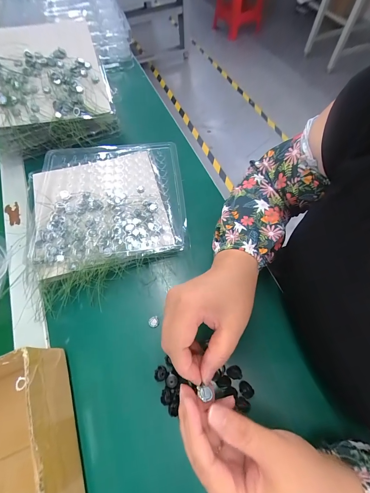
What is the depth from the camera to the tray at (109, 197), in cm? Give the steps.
Edge pixels: (33, 204), (184, 204)
Real span across the line of sight ≈ 23.6 cm
Apparent span = 184 - 33 = 151 px
Focal length ≈ 240 px
Distance = focal length × real span / apparent span = 240 × 23.6 / 151 = 37.5 cm
